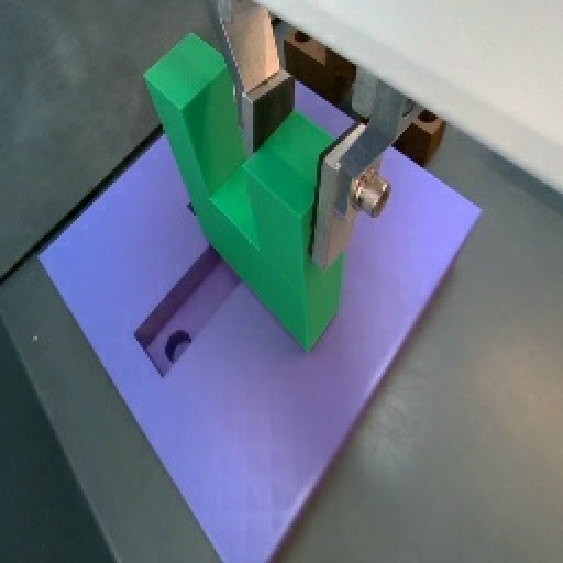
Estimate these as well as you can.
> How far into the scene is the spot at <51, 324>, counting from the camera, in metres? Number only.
0.300
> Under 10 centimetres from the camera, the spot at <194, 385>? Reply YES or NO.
NO.
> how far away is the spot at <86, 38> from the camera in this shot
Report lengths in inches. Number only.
13.1
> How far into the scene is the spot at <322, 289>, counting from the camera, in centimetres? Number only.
17.0
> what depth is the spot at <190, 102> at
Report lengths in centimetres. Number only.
15.4
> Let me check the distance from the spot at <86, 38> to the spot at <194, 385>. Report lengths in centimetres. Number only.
29.0
